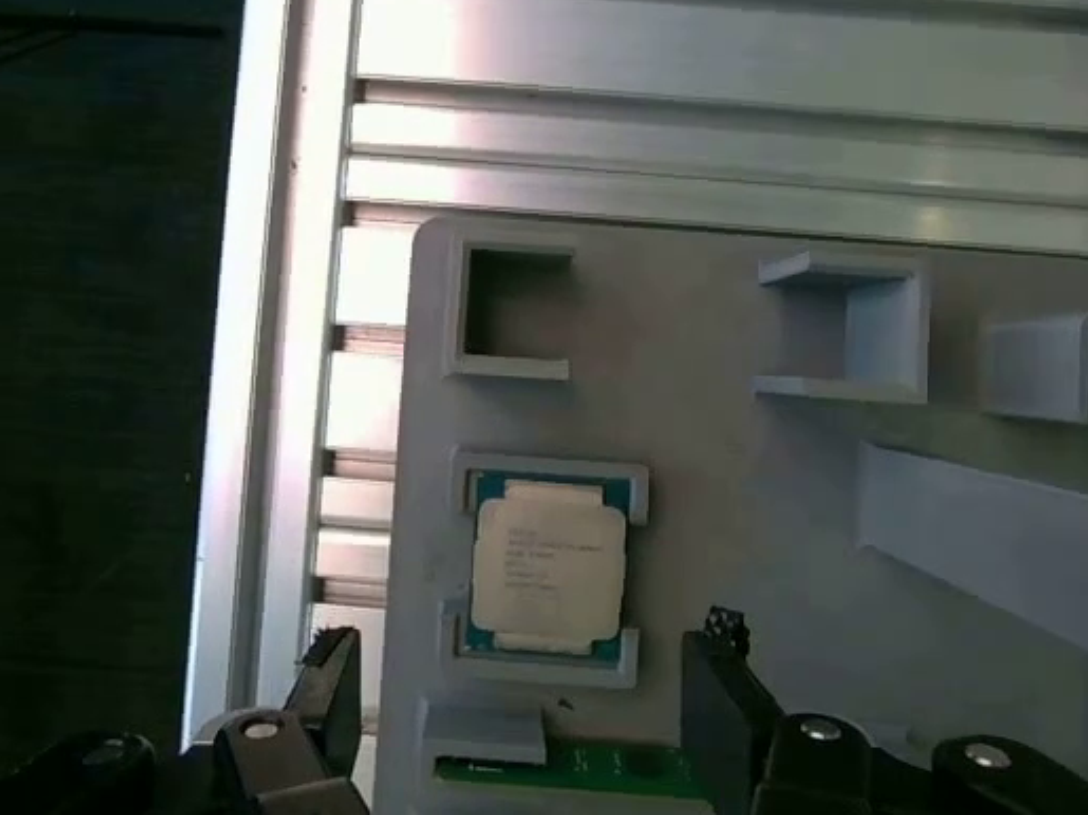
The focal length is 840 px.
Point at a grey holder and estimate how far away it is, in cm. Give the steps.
Pixel: (1074, 370)
Edges: (1064, 315), (1064, 421)
Span in pixels = 421 - 315 = 106 px
True span ~ 2.8 cm
Distance from the camera = focal length * true span / span in pixels = 840 * 2.8 / 106 = 22.2 cm
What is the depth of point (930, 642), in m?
0.252
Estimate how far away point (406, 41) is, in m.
0.270
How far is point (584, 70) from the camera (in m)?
0.268
